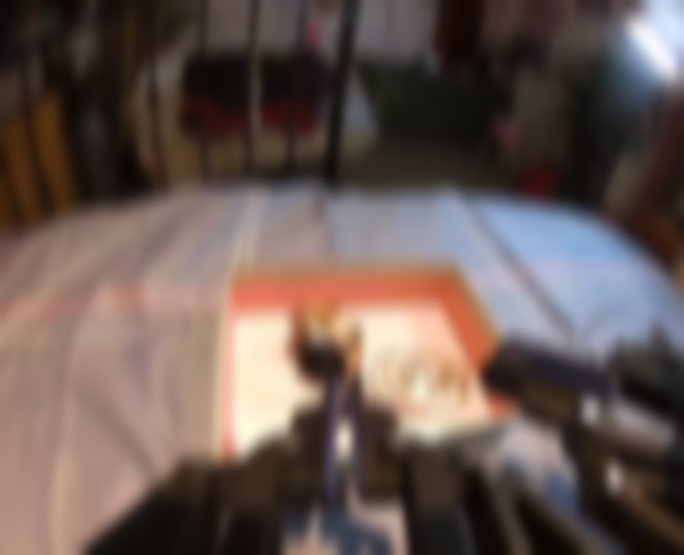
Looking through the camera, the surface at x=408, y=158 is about 2082 millimetres away.
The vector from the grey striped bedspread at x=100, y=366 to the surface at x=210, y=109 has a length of 1204 millimetres.
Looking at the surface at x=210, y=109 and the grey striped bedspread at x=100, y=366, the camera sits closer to the grey striped bedspread at x=100, y=366.
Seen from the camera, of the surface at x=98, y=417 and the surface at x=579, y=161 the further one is the surface at x=579, y=161.
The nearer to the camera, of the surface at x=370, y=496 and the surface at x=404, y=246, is the surface at x=370, y=496.
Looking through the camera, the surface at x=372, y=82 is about 1894 millimetres away.
